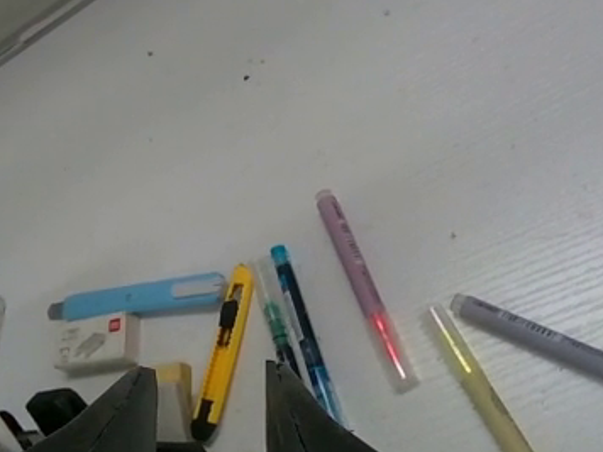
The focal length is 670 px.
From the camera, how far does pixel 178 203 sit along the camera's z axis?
43.4cm

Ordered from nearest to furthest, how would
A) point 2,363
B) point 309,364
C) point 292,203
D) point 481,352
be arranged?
point 481,352
point 309,364
point 292,203
point 2,363

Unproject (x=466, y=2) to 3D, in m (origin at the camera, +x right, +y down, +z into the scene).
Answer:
(0.093, -0.126, 0.406)

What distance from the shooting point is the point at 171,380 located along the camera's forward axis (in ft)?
1.202

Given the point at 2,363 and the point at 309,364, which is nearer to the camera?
the point at 309,364

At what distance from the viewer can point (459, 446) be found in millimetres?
310

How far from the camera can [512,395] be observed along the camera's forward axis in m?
0.310

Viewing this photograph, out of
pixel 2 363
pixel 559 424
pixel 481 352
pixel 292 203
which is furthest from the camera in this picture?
pixel 2 363

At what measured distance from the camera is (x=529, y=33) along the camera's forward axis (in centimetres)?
38.2

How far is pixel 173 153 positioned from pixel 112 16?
15.9cm

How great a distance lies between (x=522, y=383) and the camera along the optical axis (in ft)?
1.020

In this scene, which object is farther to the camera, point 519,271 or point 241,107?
point 241,107

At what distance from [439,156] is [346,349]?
0.379 feet

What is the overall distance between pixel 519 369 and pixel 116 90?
1.139 ft

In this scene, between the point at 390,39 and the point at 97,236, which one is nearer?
the point at 390,39

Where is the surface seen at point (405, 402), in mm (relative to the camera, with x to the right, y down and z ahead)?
(51, 86, 328)

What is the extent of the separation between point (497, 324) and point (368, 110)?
0.150m

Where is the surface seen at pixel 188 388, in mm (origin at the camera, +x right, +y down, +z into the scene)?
(-65, 93, 373)

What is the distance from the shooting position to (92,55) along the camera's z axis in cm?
52.9

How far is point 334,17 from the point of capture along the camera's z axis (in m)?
0.442

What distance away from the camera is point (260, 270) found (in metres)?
0.386

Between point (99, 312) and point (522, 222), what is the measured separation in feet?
0.837

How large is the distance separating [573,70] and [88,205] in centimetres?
31.3
